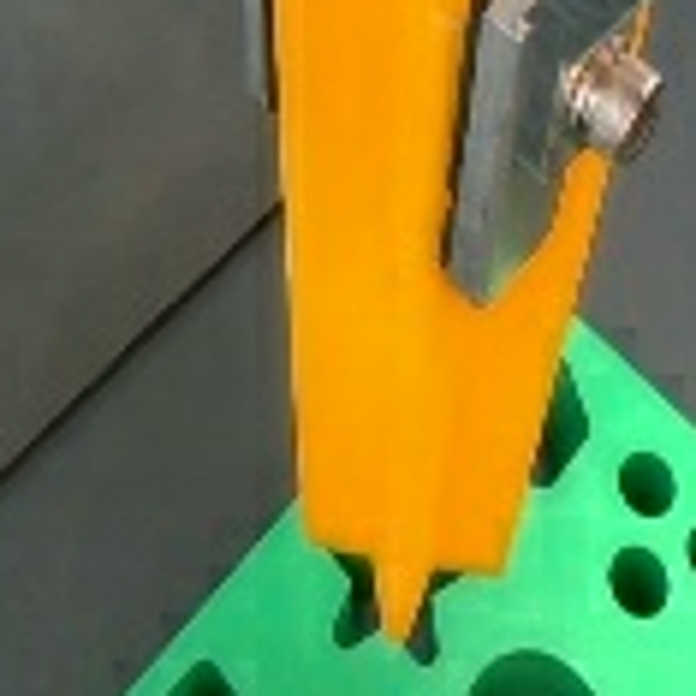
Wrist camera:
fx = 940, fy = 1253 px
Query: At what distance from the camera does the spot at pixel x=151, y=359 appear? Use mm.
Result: 460mm
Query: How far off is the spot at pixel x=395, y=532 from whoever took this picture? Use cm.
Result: 20.7cm
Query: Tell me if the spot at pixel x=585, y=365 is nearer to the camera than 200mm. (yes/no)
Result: No
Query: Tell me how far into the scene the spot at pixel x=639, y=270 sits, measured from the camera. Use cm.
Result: 47.3cm
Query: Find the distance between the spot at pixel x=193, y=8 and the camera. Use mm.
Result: 454mm
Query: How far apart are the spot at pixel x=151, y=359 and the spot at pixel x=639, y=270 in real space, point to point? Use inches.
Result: 9.7in
